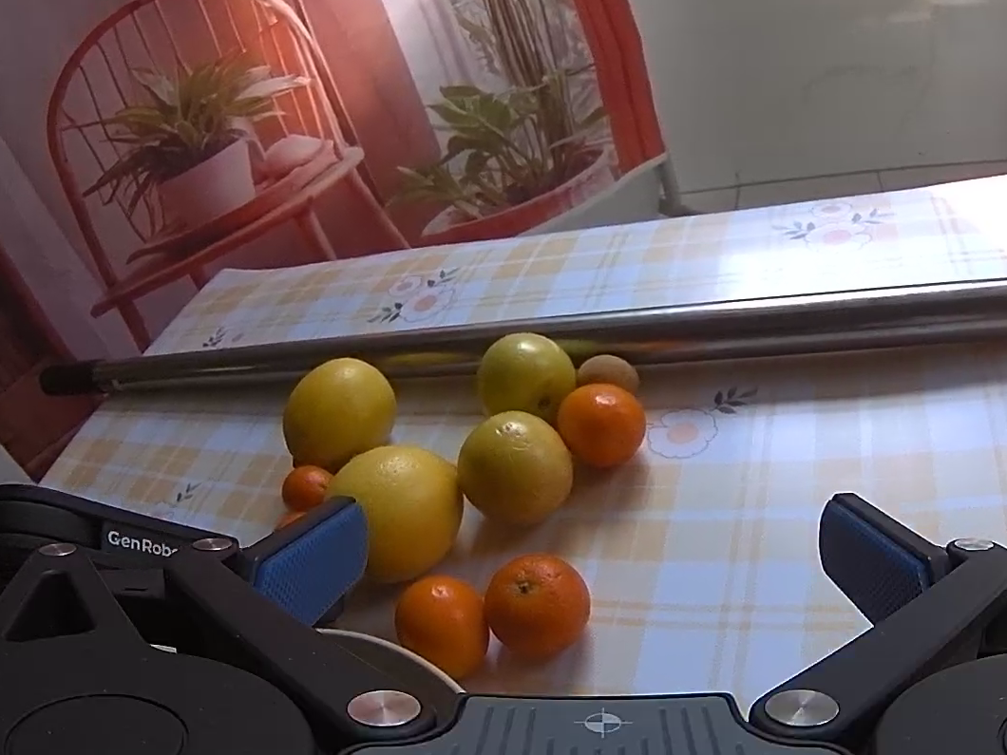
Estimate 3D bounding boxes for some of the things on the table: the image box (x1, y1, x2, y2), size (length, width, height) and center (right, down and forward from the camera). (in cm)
- green citrus fruit: [457, 411, 573, 526], [4.5, 2.8, 4.3], [0.7, 4.2, 29.2] cm

